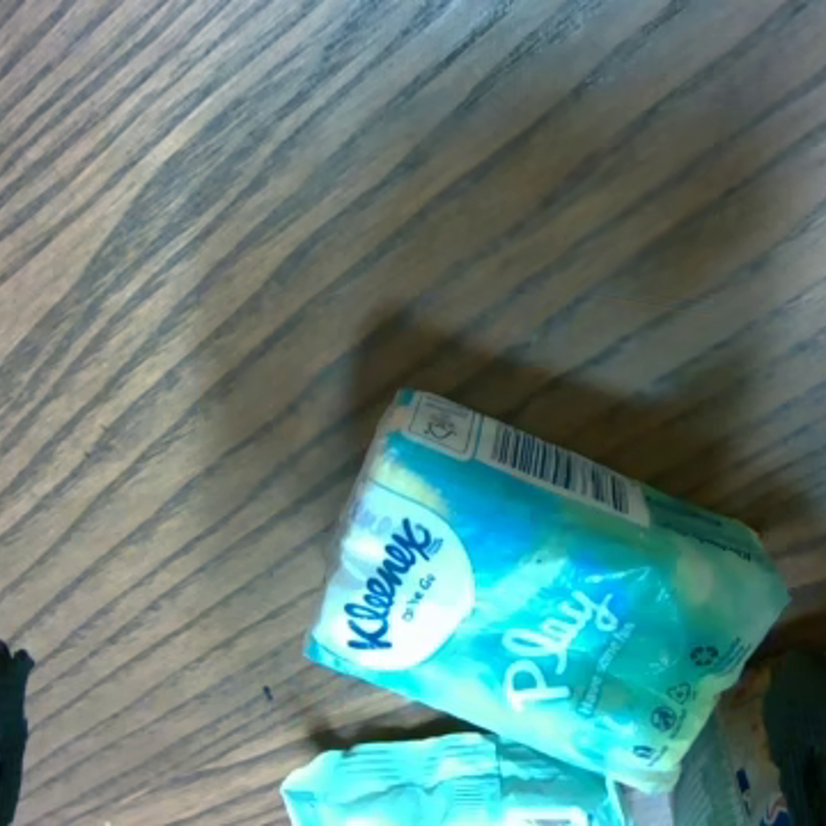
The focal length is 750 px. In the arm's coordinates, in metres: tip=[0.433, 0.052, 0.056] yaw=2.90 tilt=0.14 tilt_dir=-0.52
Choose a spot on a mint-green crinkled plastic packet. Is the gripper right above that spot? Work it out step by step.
Mint-green crinkled plastic packet: pixel (549, 599)
Going straight down, the gripper lands at: (440, 539)
Error right in the picture ≈ 0.019 m
Error up in the picture ≈ -0.010 m
Picture right, in the arm's axes = (cos(yaw), sin(yaw)) = (cos(2.90), sin(2.90)) = (-0.971, 0.239)
Picture up, in the arm's axes = (-sin(yaw), cos(yaw)) = (-0.239, -0.971)
Move = error right * picture right + error up * picture up = 0.019 * (-0.971, 0.239) + (-0.010) * (-0.239, -0.971) = (-0.016, 0.014) m
Target = tip + move = (0.433, 0.052) + (-0.016, 0.014) = (0.417, 0.066) m
Length of the move = sqrt((-0.016)^2 + 0.014^2) = 0.021 m
Lined up (within 0.02 m)? 0.021 >= 0.02, so no
